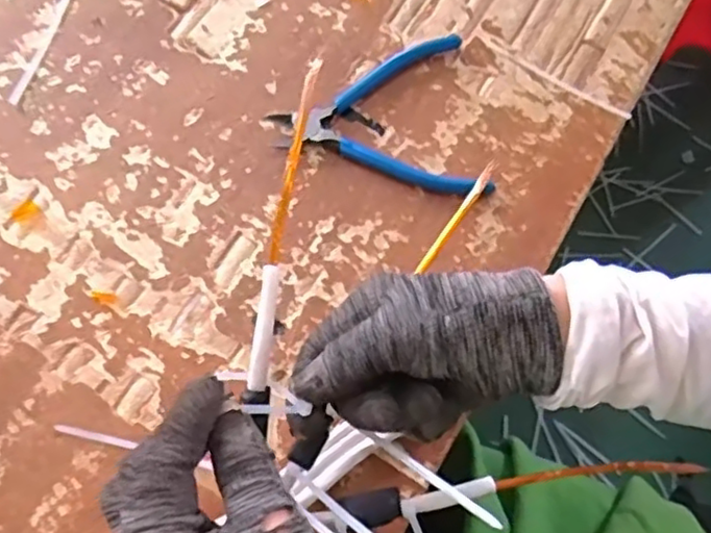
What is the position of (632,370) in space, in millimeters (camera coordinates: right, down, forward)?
(124, 46, 303)

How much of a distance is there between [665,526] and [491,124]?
0.31m

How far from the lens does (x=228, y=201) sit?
44.2cm

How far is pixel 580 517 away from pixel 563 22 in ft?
1.19

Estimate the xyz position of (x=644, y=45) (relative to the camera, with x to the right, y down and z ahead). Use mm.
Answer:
(209, -160, 489)

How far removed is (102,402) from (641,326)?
0.972 feet

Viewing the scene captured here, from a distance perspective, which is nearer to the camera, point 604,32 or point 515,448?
point 604,32

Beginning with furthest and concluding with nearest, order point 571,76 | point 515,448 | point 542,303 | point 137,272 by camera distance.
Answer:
point 515,448 → point 571,76 → point 137,272 → point 542,303

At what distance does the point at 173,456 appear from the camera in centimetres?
26.7

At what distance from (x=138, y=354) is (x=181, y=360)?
0.03m

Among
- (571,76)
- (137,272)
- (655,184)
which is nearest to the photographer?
(137,272)

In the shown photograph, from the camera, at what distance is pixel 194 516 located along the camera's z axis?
10.31 inches

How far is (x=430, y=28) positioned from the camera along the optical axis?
19.38 inches

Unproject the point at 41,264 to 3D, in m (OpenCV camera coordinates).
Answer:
(-0.197, -0.001, 0.424)

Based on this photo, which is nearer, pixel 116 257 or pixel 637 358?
pixel 637 358

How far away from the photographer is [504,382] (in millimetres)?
311

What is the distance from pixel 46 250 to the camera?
42.8 cm

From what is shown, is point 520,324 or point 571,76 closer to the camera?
point 520,324

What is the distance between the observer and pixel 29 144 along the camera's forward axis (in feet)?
1.48

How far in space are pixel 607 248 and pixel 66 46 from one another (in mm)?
1034

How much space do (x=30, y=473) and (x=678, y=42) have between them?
52.45 inches

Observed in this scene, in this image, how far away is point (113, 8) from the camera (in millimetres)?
487

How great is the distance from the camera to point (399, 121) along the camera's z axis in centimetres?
46.6
